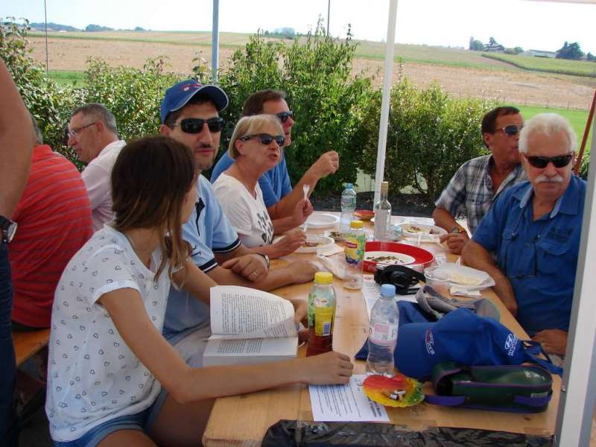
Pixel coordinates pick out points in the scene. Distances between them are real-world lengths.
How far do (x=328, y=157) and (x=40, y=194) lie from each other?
1822mm

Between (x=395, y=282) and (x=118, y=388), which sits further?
(x=395, y=282)

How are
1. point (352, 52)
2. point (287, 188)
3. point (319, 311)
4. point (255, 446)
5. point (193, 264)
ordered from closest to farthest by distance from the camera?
point (255, 446)
point (319, 311)
point (193, 264)
point (287, 188)
point (352, 52)

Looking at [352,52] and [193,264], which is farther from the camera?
[352,52]

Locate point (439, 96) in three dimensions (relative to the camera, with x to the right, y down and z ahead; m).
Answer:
(1.97, -1.77, 7.42)

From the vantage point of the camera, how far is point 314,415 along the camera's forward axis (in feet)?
4.27

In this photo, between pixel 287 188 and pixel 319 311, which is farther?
pixel 287 188

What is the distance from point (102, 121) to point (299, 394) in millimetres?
3205

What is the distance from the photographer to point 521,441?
123cm

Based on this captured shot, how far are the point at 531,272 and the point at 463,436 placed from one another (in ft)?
5.05

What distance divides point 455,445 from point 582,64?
1453 cm

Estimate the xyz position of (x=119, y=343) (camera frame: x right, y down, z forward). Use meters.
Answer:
(-0.54, 0.36, 1.60)

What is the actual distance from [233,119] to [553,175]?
504cm

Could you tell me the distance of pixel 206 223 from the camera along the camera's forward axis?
2396mm

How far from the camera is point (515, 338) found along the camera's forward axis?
1464 mm

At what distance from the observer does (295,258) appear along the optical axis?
2791 millimetres

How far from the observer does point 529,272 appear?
256 cm

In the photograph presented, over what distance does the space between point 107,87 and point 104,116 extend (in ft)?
10.0

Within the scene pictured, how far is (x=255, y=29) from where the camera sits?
6.75 metres

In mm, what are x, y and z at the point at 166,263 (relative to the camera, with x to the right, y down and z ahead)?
(-437, 133, 1769)

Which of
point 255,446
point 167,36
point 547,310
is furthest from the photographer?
point 167,36

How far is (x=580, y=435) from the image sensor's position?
3.64 ft

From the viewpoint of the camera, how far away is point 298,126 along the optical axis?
273 inches
